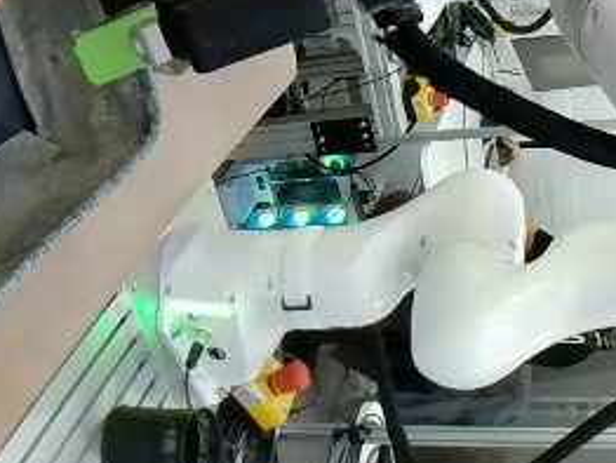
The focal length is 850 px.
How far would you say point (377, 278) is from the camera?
2.863ft

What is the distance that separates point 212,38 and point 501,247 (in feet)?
1.850

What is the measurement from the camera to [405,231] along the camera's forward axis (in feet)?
2.900

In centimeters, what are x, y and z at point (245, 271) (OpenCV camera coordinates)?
(-6.7, 4.2, 91.8)

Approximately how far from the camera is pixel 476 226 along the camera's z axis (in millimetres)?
847

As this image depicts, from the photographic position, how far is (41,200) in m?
0.520

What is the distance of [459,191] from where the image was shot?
89.2 cm

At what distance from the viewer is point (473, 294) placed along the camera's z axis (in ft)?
2.578

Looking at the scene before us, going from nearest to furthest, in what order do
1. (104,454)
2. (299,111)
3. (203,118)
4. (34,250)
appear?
1. (34,250)
2. (203,118)
3. (104,454)
4. (299,111)

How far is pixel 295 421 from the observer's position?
1270 millimetres

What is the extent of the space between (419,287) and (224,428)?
360mm

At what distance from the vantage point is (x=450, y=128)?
81.39 inches

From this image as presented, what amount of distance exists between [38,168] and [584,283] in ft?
1.557

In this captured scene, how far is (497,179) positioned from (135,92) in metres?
0.485

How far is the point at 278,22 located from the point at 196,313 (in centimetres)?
63.6

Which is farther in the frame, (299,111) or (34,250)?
(299,111)

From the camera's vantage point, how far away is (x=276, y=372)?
1078mm

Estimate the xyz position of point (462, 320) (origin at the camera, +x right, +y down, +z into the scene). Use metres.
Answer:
(0.143, 0.083, 0.784)

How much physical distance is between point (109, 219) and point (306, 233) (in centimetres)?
32.6

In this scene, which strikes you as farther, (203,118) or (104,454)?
(104,454)

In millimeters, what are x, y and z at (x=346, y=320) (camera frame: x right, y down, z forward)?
(40, 94, 896)

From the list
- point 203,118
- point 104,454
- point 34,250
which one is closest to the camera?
point 34,250
